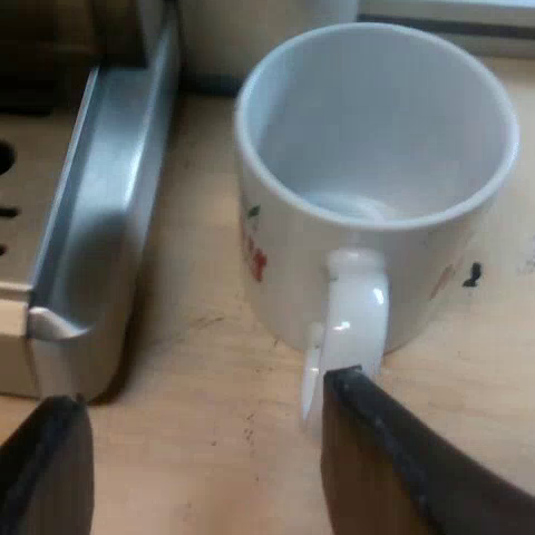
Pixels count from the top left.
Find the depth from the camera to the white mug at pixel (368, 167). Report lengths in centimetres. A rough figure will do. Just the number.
27
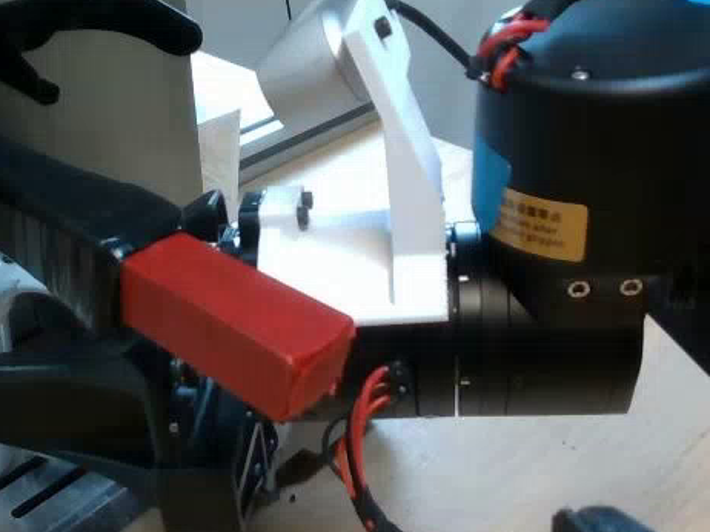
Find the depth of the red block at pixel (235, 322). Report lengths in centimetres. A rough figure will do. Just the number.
18
